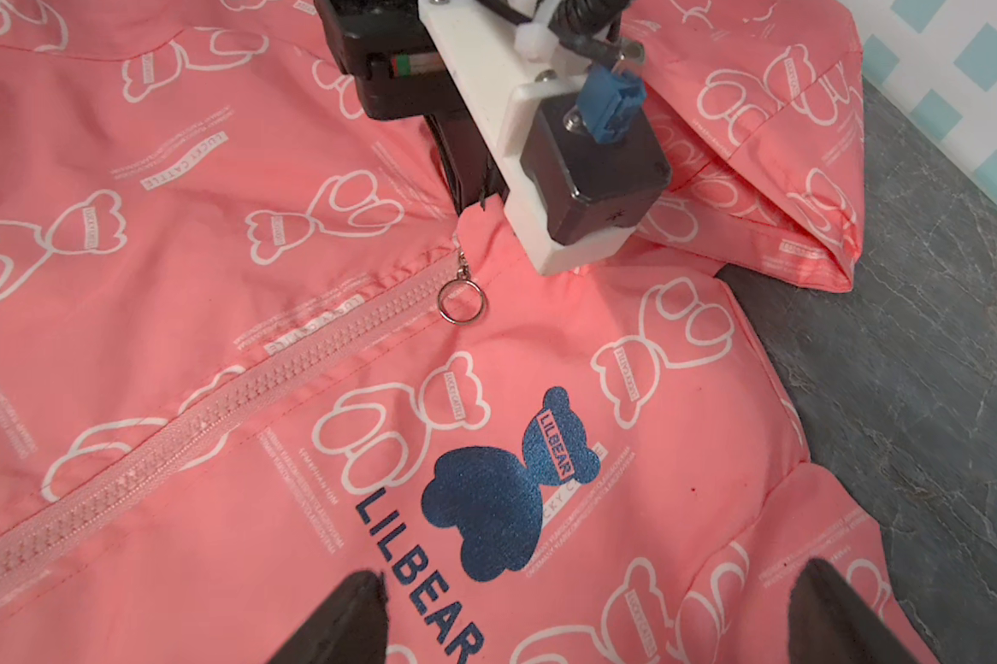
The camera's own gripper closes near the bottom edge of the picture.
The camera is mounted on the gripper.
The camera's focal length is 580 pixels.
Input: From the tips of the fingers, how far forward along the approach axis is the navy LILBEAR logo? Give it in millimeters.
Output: 100 millimeters.
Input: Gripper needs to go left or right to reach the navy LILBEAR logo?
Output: Left.
